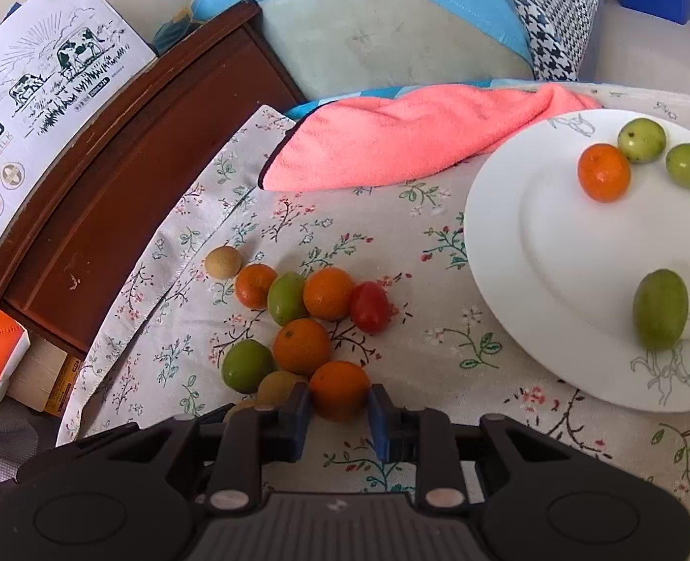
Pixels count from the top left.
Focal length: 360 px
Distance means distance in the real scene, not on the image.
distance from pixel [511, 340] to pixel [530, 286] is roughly 28 mm
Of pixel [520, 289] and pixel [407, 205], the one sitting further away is pixel [407, 205].
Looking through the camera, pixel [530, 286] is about 160 mm away.
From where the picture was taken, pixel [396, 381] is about 174 mm away.
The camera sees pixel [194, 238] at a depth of 367 mm.
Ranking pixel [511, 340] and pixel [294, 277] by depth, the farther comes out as pixel [294, 277].
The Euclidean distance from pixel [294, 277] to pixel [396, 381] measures 92 mm.
